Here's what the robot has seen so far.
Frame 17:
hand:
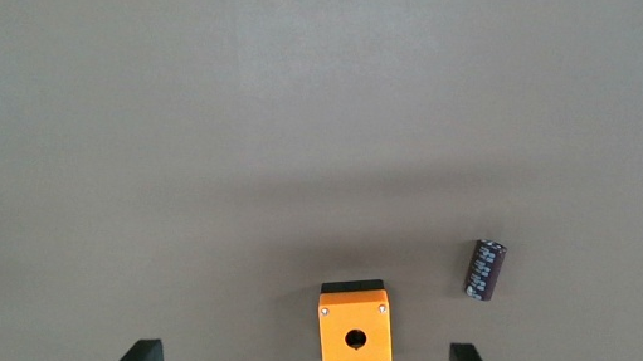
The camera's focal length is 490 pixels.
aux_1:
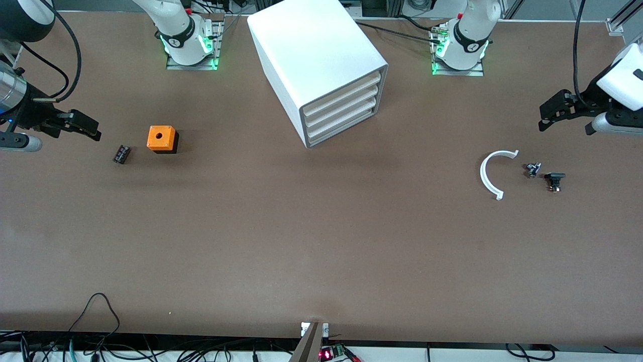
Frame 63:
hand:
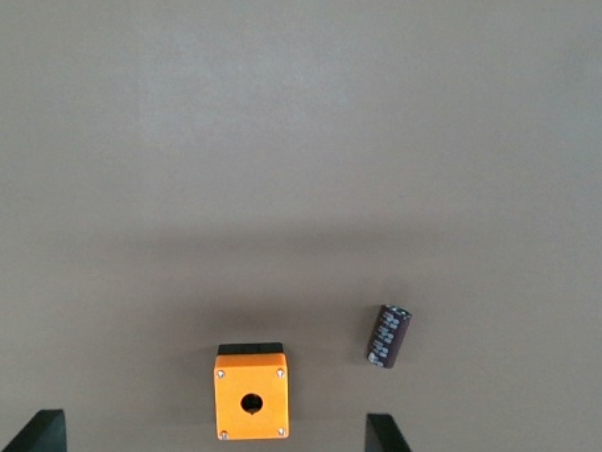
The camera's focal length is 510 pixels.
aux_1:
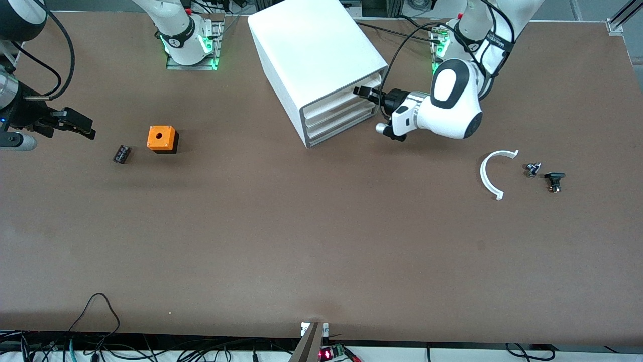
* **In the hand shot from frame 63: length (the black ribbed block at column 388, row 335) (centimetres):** 6.7
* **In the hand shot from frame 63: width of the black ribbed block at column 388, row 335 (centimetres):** 3.2
